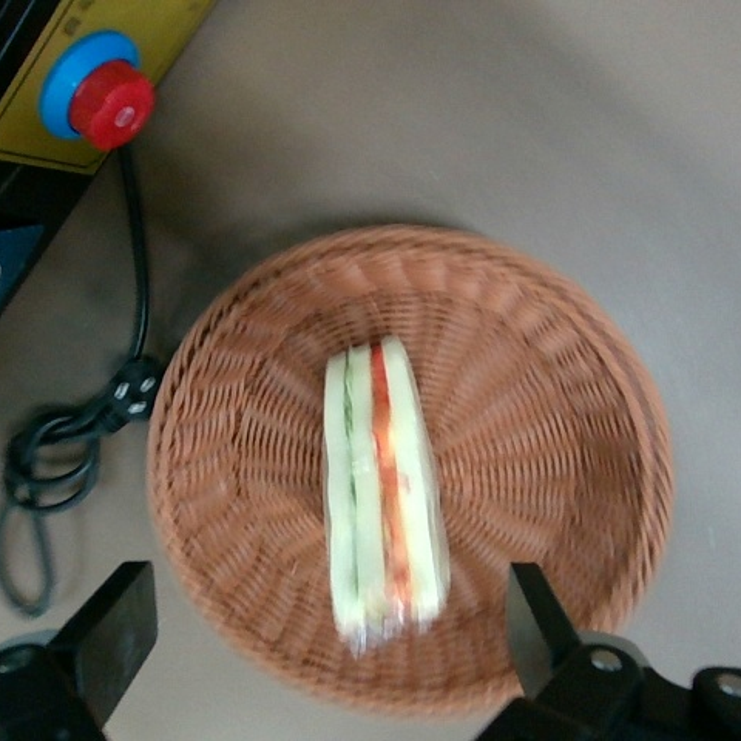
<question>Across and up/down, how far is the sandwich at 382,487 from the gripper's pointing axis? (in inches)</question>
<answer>Go 1in to the right and 1in down.</answer>
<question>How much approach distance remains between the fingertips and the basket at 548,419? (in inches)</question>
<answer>About 8in along the axis.</answer>
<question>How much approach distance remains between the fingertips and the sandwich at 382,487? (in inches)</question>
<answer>About 5in along the axis.</answer>
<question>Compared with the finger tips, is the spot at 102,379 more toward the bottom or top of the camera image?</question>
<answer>The spot at 102,379 is nearer the top of the camera image than the finger tips.</answer>
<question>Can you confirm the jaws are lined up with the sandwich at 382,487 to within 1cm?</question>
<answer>No.</answer>
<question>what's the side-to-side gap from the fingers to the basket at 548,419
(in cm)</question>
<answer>11cm to the right or so.</answer>
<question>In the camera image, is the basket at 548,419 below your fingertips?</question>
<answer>No.</answer>
